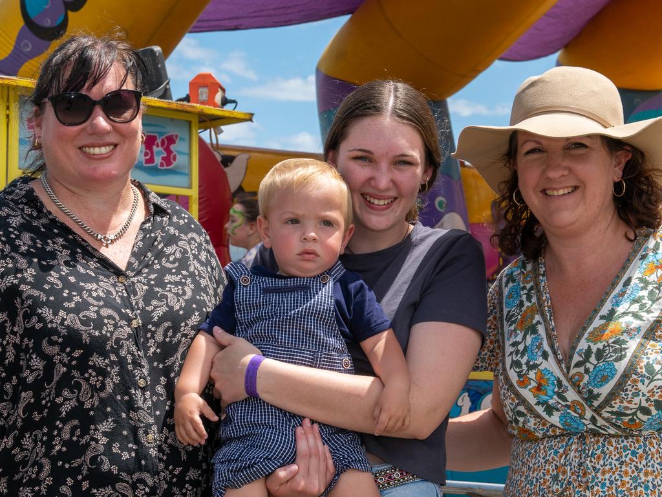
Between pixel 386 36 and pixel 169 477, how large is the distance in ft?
17.5

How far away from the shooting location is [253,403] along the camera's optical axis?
2107 millimetres

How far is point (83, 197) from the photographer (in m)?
2.22

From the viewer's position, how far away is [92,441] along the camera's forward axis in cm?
200

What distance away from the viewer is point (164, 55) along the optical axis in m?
5.81

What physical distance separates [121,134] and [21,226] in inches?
15.0

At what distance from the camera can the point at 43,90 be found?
2.18 m

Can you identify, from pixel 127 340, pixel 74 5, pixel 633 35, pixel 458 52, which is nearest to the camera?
pixel 127 340

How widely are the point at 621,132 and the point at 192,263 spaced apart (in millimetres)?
1360

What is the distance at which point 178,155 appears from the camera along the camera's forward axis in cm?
535

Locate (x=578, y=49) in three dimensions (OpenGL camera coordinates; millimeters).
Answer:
(2869, 2306, -8742)

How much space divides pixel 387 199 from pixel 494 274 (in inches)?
236

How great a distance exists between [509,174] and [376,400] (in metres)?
1.08

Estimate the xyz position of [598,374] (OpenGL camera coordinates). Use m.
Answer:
(0.79, -0.37, -2.22)

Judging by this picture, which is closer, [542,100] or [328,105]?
[542,100]

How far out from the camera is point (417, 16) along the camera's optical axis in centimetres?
648

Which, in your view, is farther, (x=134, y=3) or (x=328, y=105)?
(x=328, y=105)

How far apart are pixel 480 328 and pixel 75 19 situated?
13.3 feet

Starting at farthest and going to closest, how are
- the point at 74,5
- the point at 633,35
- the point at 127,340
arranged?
the point at 633,35 → the point at 74,5 → the point at 127,340

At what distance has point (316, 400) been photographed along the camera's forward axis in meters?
2.05

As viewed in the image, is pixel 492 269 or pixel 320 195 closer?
pixel 320 195

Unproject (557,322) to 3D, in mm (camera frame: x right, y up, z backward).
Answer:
(720, -235, -2395)

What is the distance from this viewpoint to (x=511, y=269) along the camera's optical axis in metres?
2.65
